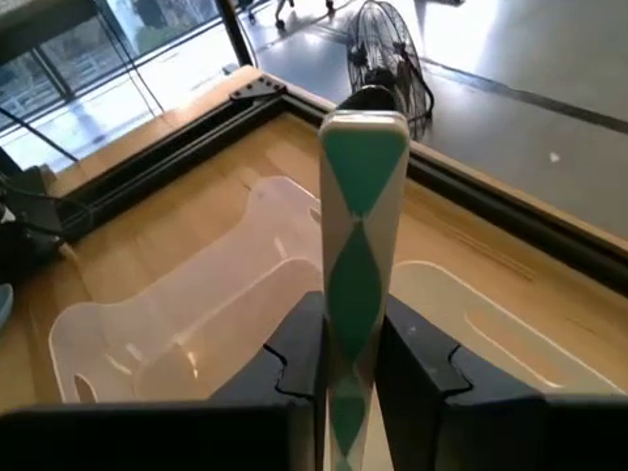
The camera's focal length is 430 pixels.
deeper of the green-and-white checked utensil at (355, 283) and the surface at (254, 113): The surface at (254, 113)
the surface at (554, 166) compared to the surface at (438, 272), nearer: The surface at (438, 272)
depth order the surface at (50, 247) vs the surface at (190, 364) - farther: The surface at (50, 247)
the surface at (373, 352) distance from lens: 8.9cm
